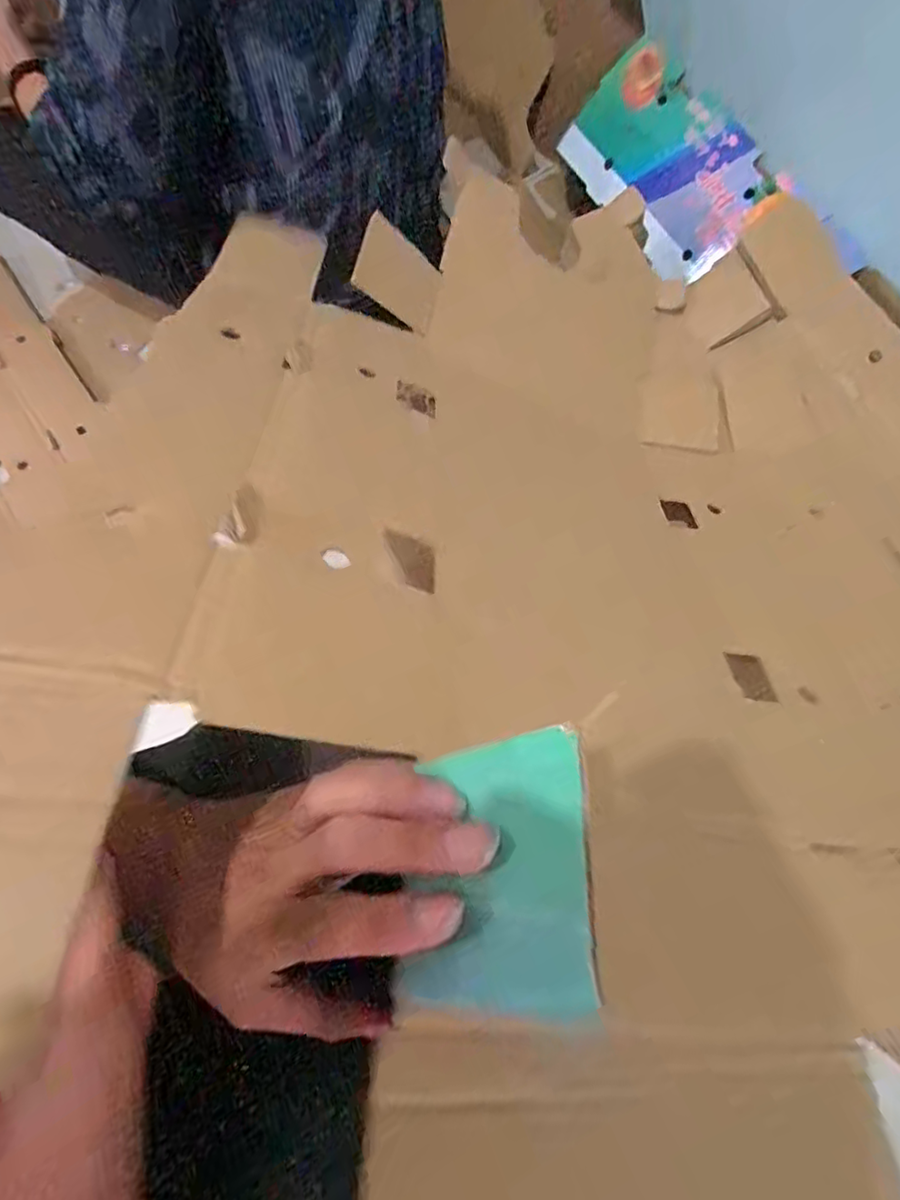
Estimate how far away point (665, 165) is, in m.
0.79
